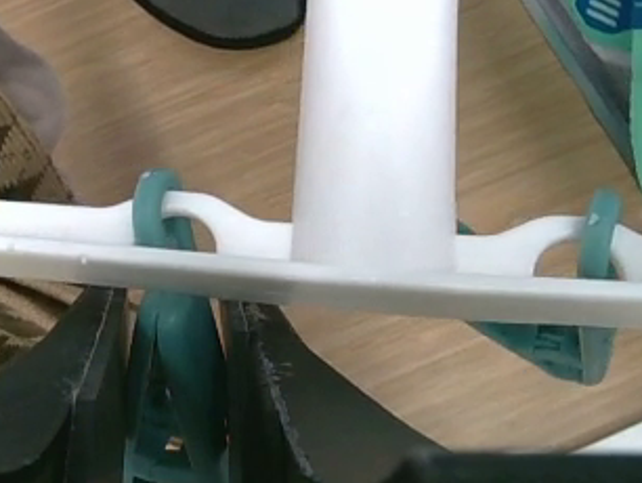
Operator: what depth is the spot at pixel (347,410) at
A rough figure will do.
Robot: 9 centimetres
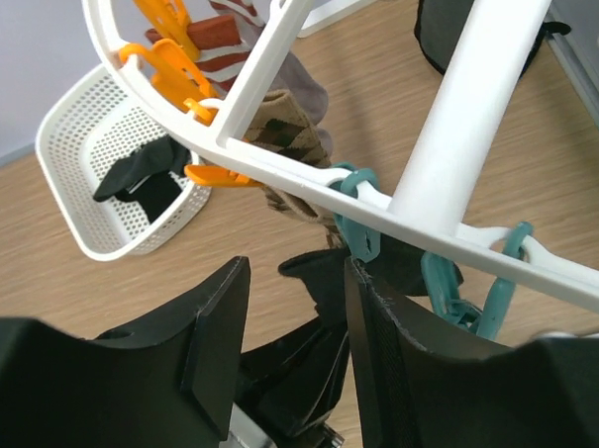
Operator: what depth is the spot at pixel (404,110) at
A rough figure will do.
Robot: 57 centimetres
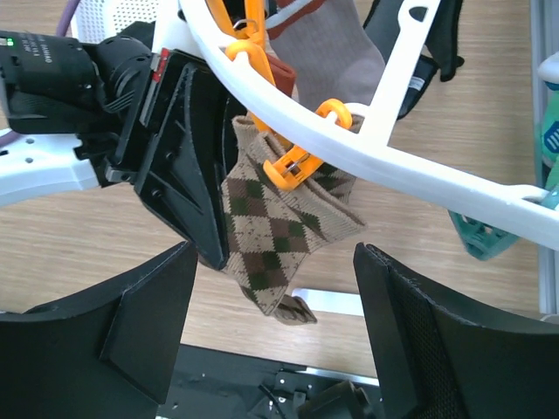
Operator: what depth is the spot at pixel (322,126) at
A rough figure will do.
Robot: 11 centimetres
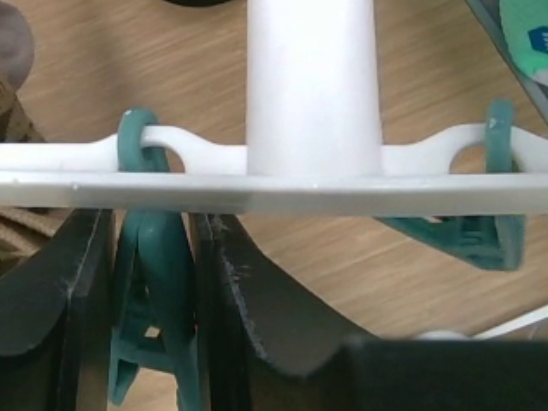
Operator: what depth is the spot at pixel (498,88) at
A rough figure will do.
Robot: 54 centimetres
